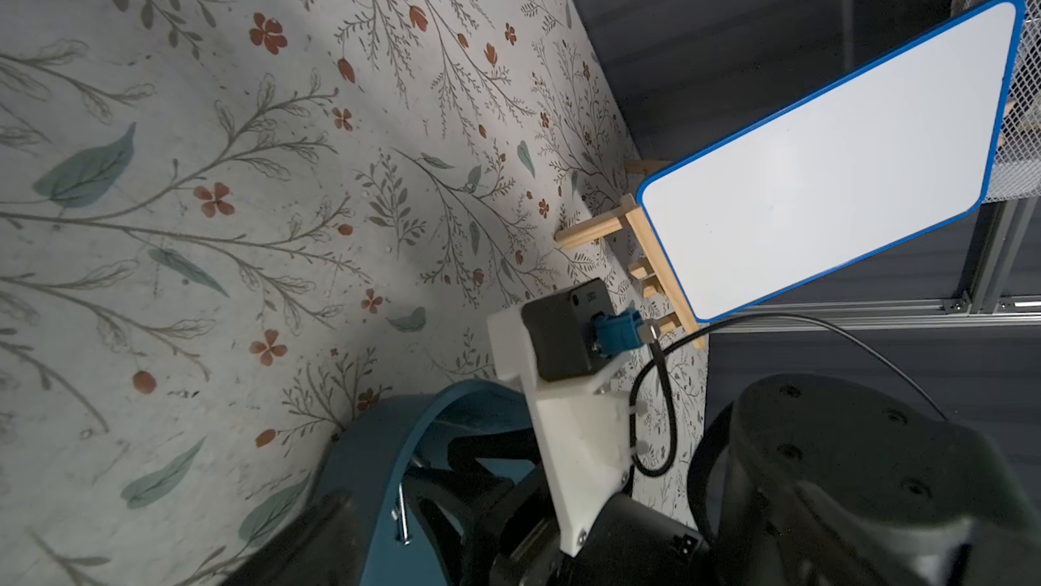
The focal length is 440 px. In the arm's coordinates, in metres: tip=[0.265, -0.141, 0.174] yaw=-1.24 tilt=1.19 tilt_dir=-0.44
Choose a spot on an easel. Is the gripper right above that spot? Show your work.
Easel: at (650, 269)
Going straight down, the gripper lands at: (215, 453)
Gap right in the picture ≈ 0.320 m
Gap up in the picture ≈ 0.129 m
Picture right, in the arm's axes = (cos(yaw), sin(yaw)) = (cos(-1.24), sin(-1.24)) = (0.325, -0.946)
Picture up, in the arm's axes = (-sin(yaw), cos(yaw)) = (0.946, 0.325)
Move = gap right × picture right + gap up × picture up = 0.320 × (0.325, -0.946) + 0.129 × (0.946, 0.325) = (0.226, -0.261) m
Goal = tip + move = (0.265, -0.141) + (0.226, -0.261) = (0.491, -0.402) m
Length of the move = √(0.226² + (-0.261)²) = 0.345 m
Lined up (within 0.02 m)? 0.345 ≥ 0.02, so no
